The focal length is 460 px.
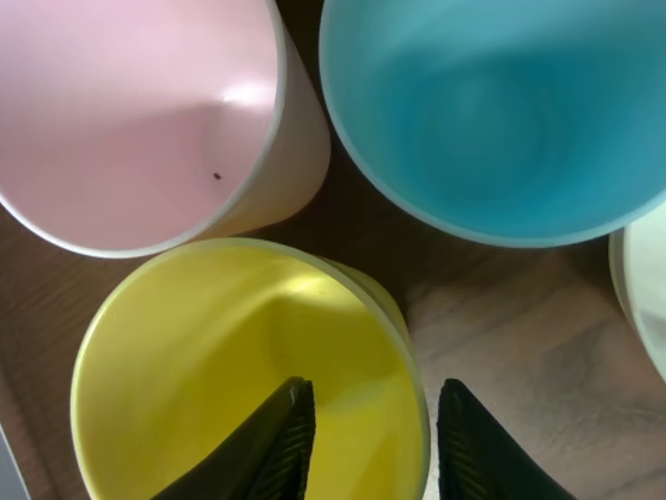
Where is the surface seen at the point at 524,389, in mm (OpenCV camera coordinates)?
(69, 50, 159)

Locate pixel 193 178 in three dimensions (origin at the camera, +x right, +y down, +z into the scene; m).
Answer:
(-0.053, -0.027, 0.179)

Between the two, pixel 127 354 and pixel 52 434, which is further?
pixel 52 434

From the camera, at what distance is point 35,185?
11.3cm

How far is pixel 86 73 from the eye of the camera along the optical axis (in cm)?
13.3

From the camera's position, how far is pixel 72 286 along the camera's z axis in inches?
7.96

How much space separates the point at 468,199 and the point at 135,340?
0.114 meters

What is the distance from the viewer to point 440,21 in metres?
0.128

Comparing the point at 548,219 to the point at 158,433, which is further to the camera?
the point at 158,433

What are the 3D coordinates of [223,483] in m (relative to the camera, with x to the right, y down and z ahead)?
(-0.014, 0.031, 0.062)

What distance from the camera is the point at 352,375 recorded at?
0.549ft

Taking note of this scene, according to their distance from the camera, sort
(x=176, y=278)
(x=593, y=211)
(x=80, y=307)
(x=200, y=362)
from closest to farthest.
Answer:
(x=593, y=211)
(x=176, y=278)
(x=200, y=362)
(x=80, y=307)

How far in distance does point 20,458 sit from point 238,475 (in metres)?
0.196

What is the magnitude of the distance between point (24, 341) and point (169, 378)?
0.393 ft

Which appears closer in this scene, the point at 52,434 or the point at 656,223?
the point at 656,223

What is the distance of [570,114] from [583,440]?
0.113m

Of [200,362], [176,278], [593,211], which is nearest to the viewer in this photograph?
[593,211]

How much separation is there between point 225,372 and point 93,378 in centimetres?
5.3

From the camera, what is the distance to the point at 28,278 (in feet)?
0.679

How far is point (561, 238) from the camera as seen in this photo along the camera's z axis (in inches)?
3.07

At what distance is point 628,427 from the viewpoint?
0.151m

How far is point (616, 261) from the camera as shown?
0.129 metres

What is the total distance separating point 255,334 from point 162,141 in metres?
0.077
